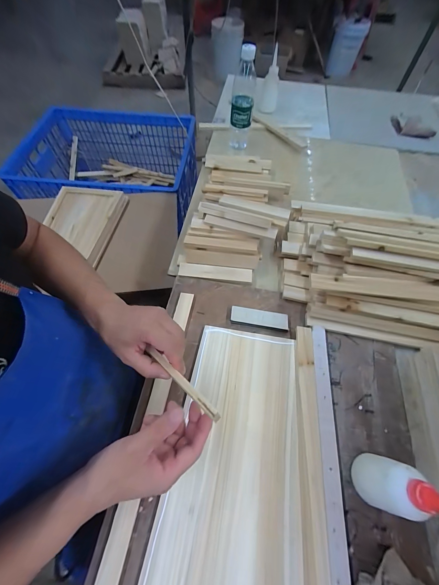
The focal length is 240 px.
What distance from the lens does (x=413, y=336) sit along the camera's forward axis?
45.8 centimetres

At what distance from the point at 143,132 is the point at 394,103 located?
1275mm

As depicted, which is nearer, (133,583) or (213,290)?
(133,583)

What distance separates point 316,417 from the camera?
395 millimetres

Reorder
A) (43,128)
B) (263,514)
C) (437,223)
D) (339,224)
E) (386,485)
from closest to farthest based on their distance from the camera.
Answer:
(386,485) → (263,514) → (339,224) → (437,223) → (43,128)

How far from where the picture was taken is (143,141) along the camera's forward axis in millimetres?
1490

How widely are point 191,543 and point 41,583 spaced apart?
894 millimetres

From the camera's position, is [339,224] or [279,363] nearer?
[279,363]

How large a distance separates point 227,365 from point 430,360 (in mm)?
345

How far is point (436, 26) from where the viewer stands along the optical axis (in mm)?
1674

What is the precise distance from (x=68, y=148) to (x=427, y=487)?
2018 millimetres

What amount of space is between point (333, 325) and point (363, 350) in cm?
7.3

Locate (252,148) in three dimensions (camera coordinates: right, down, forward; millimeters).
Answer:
(111, -486, 812)

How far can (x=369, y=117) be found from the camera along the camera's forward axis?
999 millimetres

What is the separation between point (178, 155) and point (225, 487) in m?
1.727

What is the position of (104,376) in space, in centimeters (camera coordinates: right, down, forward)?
(-16.9, 12.4, 35.4)

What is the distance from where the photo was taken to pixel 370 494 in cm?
32.7

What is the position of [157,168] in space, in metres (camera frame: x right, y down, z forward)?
(-0.424, -0.846, 1.644)

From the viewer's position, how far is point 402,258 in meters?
0.453

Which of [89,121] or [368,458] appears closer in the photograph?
[368,458]

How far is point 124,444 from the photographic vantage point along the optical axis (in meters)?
0.267

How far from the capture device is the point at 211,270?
0.517 meters

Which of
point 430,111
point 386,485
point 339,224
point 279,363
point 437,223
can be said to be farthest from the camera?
point 430,111
